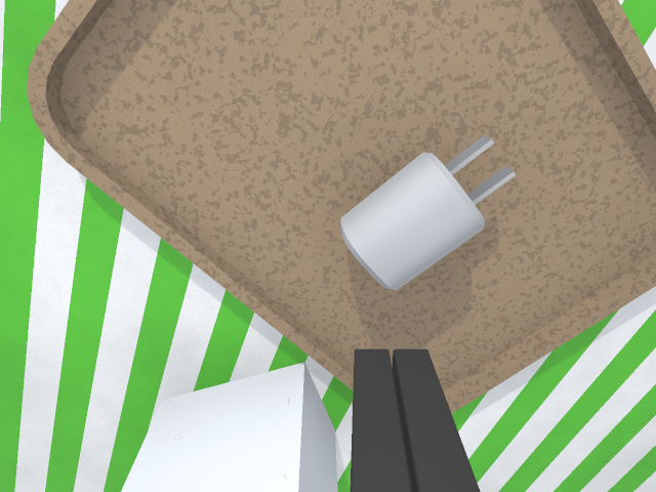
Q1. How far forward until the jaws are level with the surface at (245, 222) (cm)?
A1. Estimated 5.8 centimeters.

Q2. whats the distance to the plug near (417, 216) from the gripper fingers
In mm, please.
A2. roughly 45 millimeters

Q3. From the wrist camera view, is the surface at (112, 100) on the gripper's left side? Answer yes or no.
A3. yes

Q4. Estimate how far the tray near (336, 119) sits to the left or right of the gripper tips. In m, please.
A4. Close to 0.014 meters left.

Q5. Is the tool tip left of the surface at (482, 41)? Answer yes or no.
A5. yes

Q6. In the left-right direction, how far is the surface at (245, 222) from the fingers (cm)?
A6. Maybe 4.6 centimeters left.

